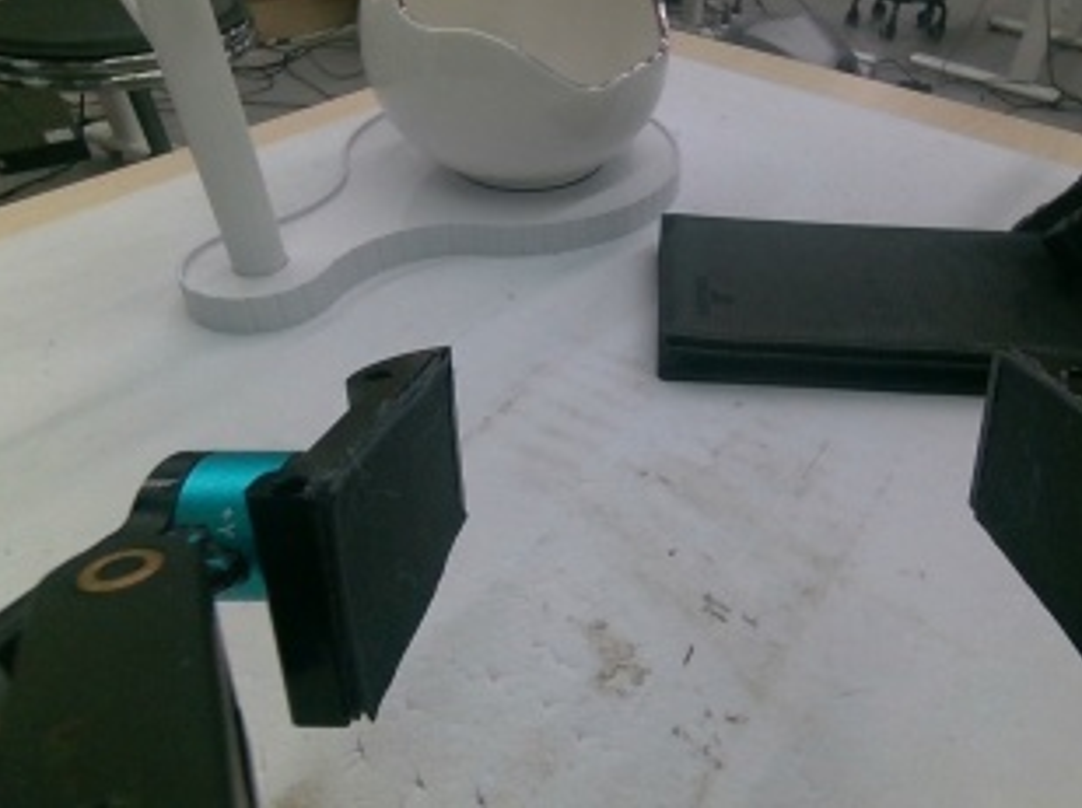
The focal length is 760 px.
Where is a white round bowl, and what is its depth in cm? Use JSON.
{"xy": [512, 54], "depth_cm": 28.9}
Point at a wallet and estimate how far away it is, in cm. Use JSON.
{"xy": [817, 306], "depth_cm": 28.5}
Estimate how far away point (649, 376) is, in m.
0.28
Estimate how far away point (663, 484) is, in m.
0.24
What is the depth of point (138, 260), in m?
0.32
